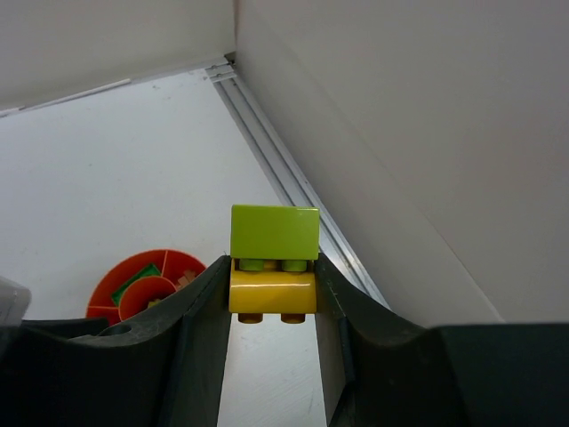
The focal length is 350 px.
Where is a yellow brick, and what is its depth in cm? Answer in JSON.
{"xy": [271, 289], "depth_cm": 12.8}
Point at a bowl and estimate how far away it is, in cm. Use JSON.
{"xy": [111, 285], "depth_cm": 41.8}
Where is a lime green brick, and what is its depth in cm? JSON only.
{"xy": [274, 233], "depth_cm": 13.1}
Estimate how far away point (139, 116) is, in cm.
65.7
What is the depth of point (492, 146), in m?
0.322
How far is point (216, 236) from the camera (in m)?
0.546
